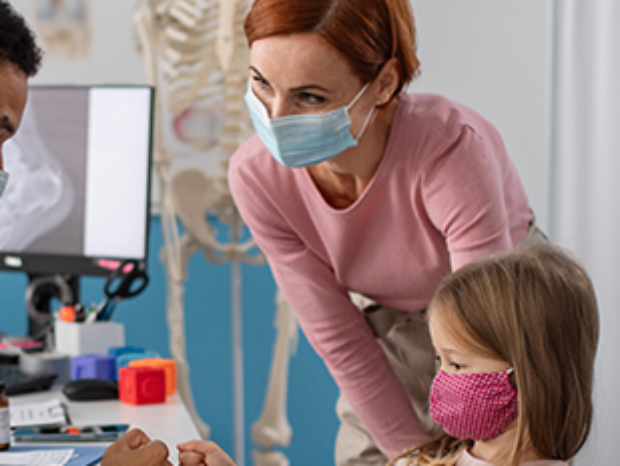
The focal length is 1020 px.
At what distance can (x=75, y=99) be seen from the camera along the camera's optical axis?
223 centimetres

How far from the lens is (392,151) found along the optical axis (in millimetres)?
1654

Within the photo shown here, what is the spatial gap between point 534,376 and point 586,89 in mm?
1745

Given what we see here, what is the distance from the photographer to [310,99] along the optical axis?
1562 mm

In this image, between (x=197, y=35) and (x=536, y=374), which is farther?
(x=197, y=35)

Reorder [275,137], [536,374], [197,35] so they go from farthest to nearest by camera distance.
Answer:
1. [197,35]
2. [275,137]
3. [536,374]

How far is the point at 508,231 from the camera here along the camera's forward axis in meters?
1.67

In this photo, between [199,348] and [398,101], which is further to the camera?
[199,348]

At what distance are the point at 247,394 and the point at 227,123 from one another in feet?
2.98

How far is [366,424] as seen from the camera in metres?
1.83

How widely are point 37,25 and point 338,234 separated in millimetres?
1579

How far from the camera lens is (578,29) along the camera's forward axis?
291 centimetres

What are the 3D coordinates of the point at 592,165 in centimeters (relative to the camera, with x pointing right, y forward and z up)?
(77, 292, 18)

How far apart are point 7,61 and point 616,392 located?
222cm

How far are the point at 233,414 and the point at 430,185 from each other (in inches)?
64.0

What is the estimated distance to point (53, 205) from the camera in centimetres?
222

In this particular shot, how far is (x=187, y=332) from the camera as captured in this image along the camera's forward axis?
121 inches

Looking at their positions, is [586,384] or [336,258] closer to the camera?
[586,384]

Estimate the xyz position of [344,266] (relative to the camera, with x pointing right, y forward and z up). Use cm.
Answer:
(6, 178, -6)

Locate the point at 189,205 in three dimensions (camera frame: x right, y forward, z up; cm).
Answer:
(-32, 268, 7)

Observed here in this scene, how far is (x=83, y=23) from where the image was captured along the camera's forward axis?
293 centimetres

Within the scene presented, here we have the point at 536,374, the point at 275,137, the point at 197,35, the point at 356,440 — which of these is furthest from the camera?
the point at 197,35

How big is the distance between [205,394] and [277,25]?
1810mm
